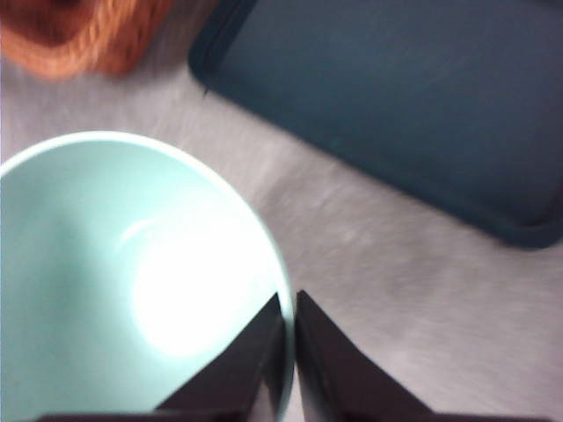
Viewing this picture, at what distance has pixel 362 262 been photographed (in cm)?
23.9

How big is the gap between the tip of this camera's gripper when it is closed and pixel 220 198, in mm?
48

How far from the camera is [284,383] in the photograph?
0.338 feet

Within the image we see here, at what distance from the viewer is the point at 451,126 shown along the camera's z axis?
242mm

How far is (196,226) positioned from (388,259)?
126 mm

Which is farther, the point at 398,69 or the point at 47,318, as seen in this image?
the point at 398,69

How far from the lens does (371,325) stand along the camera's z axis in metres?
0.23

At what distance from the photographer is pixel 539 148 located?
0.753 ft

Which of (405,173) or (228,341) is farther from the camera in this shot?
(405,173)

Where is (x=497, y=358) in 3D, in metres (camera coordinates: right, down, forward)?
(0.112, 0.080, 0.214)

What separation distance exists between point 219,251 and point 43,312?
71mm

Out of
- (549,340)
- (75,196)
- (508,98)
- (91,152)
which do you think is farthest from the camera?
(508,98)

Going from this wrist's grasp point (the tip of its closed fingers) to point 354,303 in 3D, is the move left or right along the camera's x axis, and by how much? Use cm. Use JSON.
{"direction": "right", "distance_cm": 3.8}

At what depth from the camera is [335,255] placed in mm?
243

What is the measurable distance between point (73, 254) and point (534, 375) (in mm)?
232

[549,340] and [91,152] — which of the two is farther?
[549,340]

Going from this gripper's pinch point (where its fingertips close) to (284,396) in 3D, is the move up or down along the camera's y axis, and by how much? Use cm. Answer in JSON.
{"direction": "down", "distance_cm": 1.9}

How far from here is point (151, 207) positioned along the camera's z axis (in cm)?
15.8

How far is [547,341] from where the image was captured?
8.32 inches

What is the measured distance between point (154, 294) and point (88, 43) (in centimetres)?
16.5

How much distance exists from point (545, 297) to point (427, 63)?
0.507 ft

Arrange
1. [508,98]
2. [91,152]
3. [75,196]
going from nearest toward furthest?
[91,152]
[75,196]
[508,98]

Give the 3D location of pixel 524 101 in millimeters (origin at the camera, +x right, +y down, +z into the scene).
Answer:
(141, -65, 237)

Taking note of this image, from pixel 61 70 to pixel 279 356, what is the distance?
0.23 meters

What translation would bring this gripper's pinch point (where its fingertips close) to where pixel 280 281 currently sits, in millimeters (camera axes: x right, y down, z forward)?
(-3, -11, -18)

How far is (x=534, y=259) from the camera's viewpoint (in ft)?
0.72

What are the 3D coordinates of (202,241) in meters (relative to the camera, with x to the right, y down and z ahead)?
(-0.035, 0.013, 0.161)
